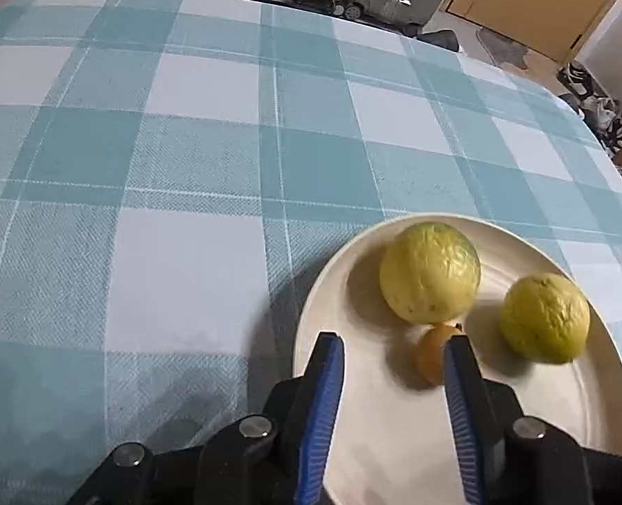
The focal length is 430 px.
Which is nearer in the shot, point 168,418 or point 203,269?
point 168,418

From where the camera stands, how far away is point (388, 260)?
0.640 feet

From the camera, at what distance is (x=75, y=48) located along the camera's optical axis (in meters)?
0.263

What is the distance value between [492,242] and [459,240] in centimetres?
6.1

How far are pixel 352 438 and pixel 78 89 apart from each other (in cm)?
26.5

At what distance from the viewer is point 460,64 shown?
0.423 meters

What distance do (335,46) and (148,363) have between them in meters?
0.315

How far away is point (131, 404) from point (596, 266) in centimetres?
34.1

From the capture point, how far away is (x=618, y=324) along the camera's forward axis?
26.1 cm

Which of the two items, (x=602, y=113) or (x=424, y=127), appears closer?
(x=424, y=127)

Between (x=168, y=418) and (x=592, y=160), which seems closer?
(x=168, y=418)

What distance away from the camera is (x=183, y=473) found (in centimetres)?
7.3

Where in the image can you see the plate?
(331,467)

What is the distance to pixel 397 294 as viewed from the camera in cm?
18.8

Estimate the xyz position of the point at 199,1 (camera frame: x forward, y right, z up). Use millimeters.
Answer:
(343, -117, 231)

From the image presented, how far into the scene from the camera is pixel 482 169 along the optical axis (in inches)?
12.39

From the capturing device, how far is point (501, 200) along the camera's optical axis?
300 millimetres

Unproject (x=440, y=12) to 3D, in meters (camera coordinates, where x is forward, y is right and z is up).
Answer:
(1.833, 0.605, 1.220)
